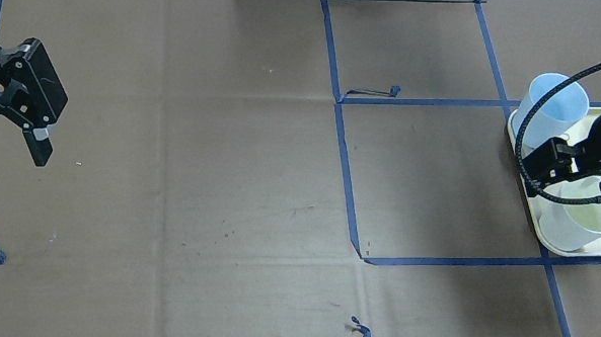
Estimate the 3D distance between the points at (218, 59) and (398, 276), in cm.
39.0
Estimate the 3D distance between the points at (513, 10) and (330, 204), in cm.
46.0
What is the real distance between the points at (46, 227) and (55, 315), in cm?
11.4
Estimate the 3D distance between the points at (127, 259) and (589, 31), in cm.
76.8
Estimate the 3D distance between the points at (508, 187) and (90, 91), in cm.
57.3
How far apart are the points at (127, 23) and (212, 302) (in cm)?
43.5
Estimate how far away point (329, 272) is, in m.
0.86
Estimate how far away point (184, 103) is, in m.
0.96
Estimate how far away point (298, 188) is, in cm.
91.0
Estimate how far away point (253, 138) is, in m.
0.94
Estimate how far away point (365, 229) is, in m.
0.89
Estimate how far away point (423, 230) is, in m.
0.89
